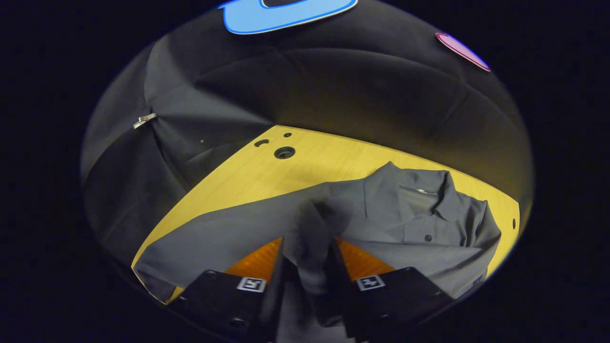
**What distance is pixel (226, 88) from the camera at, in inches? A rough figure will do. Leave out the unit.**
15

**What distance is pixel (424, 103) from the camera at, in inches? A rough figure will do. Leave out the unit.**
8

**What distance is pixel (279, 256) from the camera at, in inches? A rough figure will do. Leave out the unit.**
4

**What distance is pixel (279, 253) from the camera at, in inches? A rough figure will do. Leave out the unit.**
4

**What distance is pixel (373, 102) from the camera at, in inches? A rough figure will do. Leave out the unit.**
10

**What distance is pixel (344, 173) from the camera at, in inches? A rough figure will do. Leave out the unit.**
11

